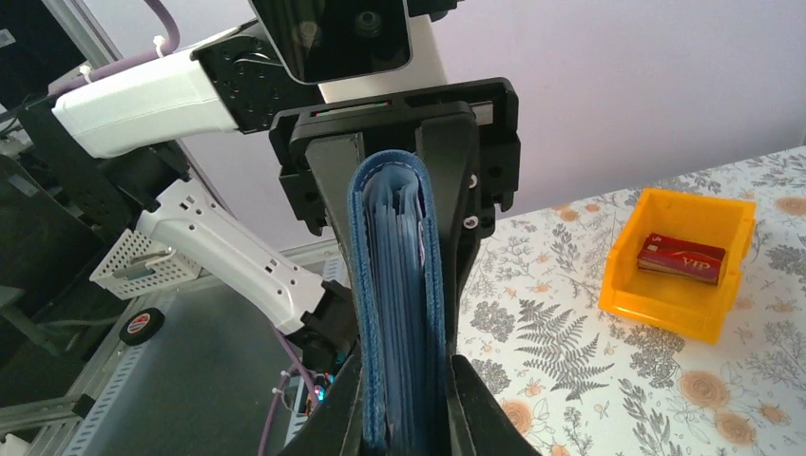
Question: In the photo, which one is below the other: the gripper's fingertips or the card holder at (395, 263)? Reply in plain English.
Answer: In the photo, the gripper's fingertips are below the card holder at (395, 263).

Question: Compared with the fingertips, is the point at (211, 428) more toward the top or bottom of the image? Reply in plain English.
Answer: The point at (211, 428) is closer to the bottom edge than the fingertips.

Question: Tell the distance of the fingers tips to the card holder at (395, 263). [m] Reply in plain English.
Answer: The card holder at (395, 263) lies roughly 0.029 meters from the fingertips.

